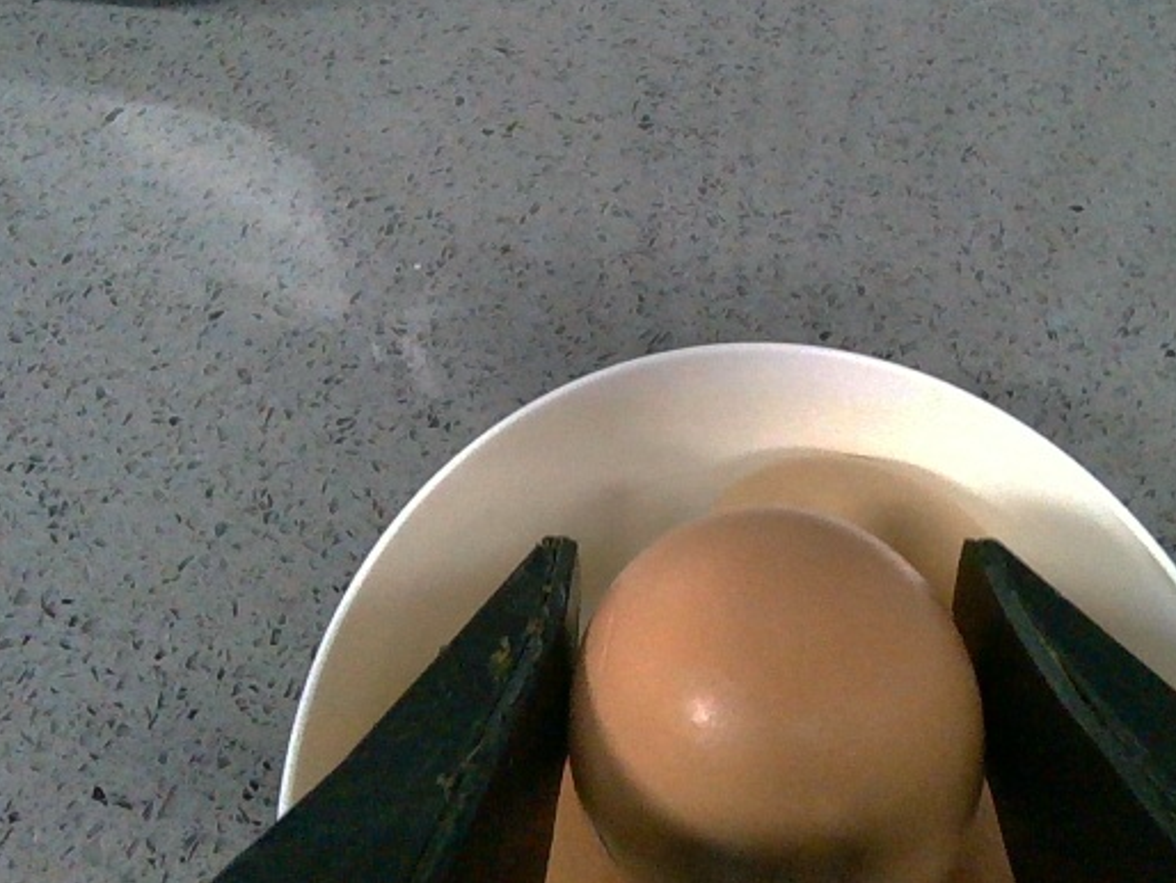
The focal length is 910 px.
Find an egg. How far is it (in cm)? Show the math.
Location: (776, 708)
Edge pixels: (573, 704), (980, 704)
Size in the image = 980 - 573 = 407 px
Real size ≈ 3.7 cm
Depth = focal length × real size / size in the image = 910 × 3.7 / 407 = 8.3 cm
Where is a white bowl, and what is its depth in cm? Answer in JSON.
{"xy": [623, 454], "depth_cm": 14.0}
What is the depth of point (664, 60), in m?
0.248
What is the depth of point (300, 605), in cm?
16.6
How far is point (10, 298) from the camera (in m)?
0.209
